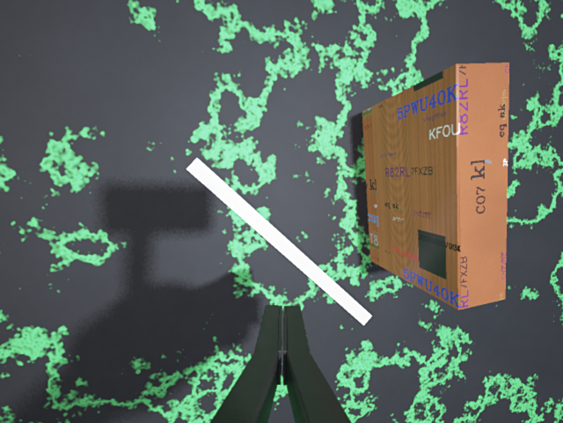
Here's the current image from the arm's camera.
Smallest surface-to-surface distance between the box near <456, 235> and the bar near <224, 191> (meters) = 0.03
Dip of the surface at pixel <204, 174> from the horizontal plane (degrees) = 0
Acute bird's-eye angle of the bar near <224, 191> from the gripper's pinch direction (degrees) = 43
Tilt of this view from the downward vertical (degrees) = 13
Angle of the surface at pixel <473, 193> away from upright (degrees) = 90
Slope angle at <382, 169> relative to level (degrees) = 90
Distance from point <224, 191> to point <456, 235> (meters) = 0.14
